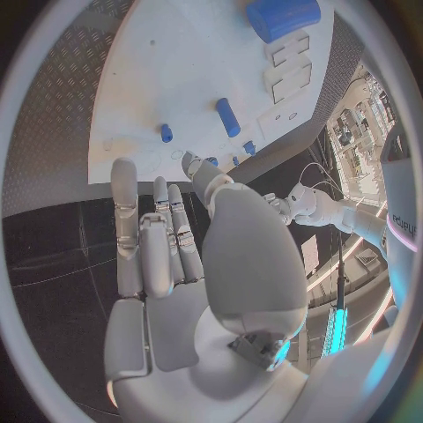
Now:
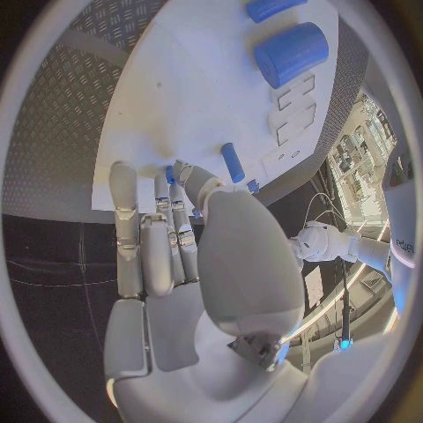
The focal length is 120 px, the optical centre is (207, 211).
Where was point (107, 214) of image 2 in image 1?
[105, 187]
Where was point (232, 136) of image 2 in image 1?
[226, 91]
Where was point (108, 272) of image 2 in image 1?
[111, 251]
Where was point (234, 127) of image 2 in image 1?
[229, 83]
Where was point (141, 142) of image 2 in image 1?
[135, 103]
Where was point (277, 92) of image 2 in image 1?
[270, 49]
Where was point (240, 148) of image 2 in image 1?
[235, 106]
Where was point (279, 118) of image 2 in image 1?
[274, 75]
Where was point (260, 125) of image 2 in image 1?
[255, 82]
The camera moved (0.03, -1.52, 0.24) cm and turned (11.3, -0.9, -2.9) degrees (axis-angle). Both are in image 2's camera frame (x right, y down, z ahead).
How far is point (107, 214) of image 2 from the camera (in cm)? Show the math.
Same point in image 1: (105, 187)
Lens distortion: too large to triangulate
Depth by eye ≈ 18.1 cm
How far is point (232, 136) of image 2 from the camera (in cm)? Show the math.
Same point in image 1: (226, 91)
Lens distortion: too large to triangulate
Depth by eye ≈ 14.0 cm
